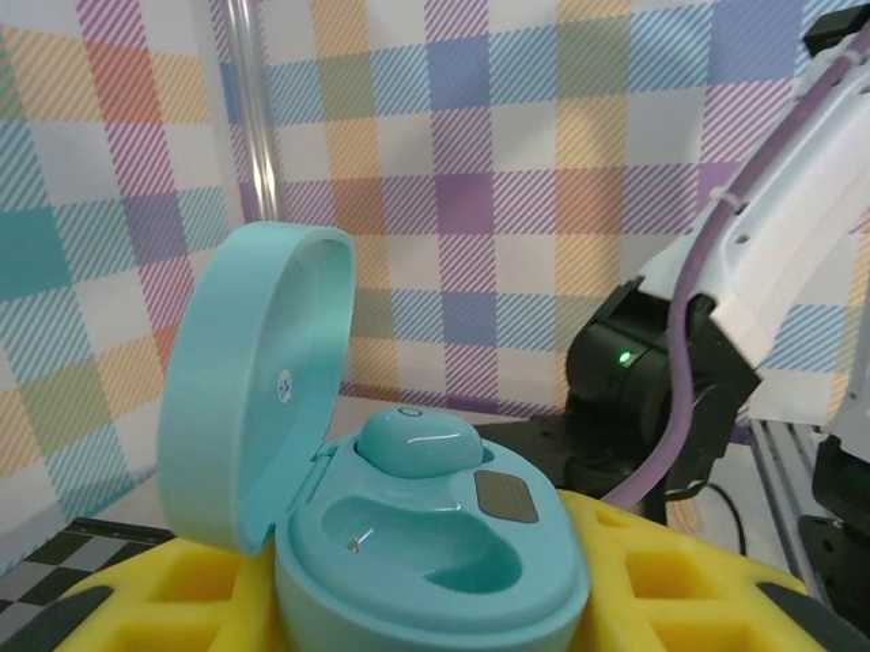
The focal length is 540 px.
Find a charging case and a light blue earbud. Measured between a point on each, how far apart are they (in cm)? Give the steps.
Charging case: at (464, 560), depth ≈ 6.9 cm
Light blue earbud: at (405, 442), depth ≈ 8.3 cm
Gap across the image ≈ 1.5 cm
Depth gap = 8.3 − 6.9 = 1.4 cm
Straight-line distance = √(gap across the image² + depth gap²) = √(1.5² + 1.4²) = 2.1 cm
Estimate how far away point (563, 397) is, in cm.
81.5
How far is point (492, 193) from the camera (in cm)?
76.3
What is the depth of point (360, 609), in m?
0.055
